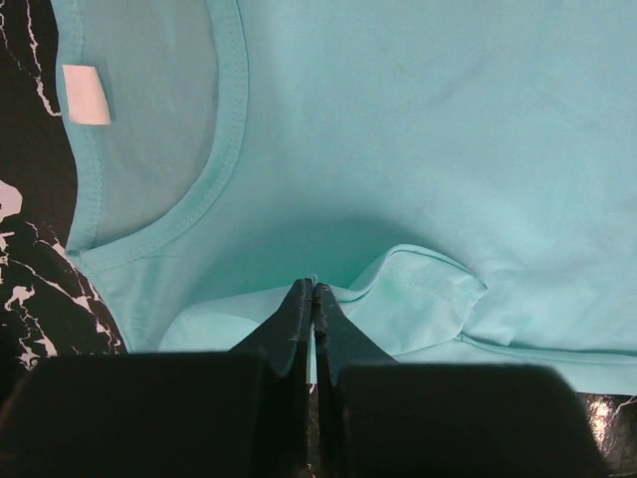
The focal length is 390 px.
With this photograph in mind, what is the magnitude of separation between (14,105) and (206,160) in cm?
9.5

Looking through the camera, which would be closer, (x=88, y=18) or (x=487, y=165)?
(x=88, y=18)

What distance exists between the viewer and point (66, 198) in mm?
208

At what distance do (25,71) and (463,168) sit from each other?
0.745 ft

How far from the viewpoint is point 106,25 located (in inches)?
7.07

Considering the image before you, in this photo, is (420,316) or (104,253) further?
(420,316)

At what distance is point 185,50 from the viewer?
0.185 m

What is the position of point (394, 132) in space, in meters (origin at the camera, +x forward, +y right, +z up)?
(0.206, 0.040, 0.058)

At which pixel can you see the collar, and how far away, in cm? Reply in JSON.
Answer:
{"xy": [214, 169], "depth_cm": 20.7}

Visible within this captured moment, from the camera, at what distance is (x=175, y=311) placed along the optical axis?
0.235 meters

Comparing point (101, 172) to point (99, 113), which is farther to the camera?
point (101, 172)

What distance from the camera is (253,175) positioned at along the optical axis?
21.0 cm

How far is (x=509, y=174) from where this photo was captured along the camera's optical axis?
8.57 inches

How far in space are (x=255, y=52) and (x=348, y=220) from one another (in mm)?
100

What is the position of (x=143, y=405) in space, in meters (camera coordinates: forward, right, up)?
(0.031, -0.014, -0.013)

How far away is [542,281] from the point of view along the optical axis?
243 mm

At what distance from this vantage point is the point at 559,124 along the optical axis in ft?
0.686

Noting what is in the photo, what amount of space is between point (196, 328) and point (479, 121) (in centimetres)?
19.2

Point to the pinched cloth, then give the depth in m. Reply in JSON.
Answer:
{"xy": [408, 289], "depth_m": 0.232}
